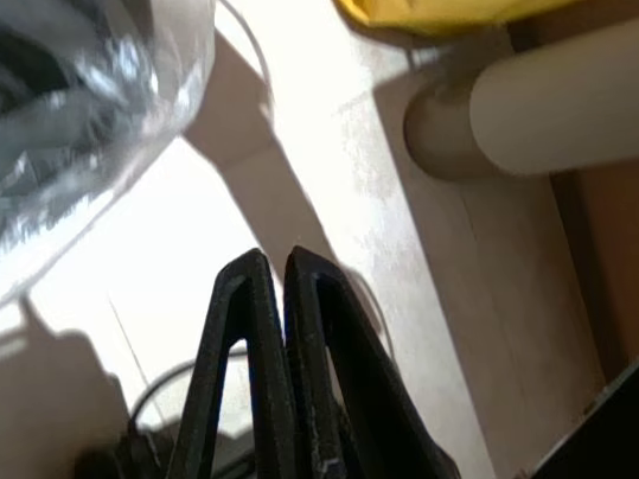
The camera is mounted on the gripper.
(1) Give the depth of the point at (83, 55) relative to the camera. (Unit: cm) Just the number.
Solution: 37.8
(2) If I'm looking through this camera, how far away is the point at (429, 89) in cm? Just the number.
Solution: 108.5
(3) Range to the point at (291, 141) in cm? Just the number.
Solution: 91.1
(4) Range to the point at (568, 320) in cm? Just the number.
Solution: 135.5
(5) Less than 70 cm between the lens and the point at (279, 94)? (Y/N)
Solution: N.
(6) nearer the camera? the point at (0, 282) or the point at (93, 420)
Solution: point at (0, 282)
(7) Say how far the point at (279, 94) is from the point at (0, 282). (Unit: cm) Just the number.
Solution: 63.0
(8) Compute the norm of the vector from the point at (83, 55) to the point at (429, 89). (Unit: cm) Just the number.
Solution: 76.0
